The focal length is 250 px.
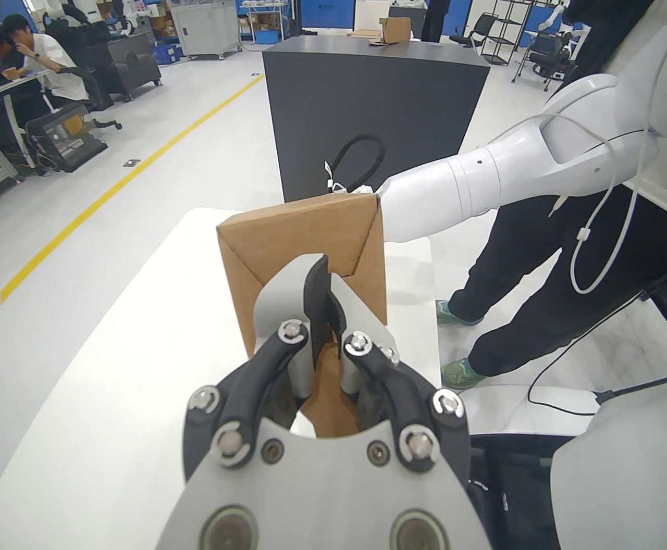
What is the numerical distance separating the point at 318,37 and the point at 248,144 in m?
1.501

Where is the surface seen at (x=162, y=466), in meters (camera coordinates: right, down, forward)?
(-0.215, 0.250, 0.310)

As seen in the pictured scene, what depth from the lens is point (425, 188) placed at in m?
0.325

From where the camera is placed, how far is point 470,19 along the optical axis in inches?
173.60

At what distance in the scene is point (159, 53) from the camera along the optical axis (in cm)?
423.6

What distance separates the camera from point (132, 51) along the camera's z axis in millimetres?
2921

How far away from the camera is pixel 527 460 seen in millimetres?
616

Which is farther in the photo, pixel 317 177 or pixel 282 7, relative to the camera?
pixel 282 7

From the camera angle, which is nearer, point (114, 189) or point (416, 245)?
point (416, 245)

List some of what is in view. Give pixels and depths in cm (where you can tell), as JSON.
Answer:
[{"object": "carton", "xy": [296, 235]}, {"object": "black cabinet", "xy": [375, 103], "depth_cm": 83.2}]

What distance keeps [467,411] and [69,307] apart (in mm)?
1807

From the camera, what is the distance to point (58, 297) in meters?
1.243

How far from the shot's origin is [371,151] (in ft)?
3.143

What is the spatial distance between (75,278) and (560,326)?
2.105m

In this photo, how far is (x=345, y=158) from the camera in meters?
1.006

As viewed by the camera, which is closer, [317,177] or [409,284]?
[409,284]

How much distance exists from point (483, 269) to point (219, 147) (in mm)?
2357

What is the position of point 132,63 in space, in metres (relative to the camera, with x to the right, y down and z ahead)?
(-2.466, -2.742, 2.903)
